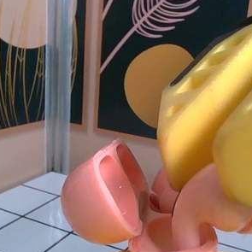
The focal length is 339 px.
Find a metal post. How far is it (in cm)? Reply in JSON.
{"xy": [59, 61], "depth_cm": 77.1}
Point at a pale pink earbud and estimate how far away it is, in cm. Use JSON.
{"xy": [220, 199], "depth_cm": 7.1}
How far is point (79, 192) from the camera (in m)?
0.074
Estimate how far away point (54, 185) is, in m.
0.715
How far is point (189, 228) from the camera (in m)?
0.077
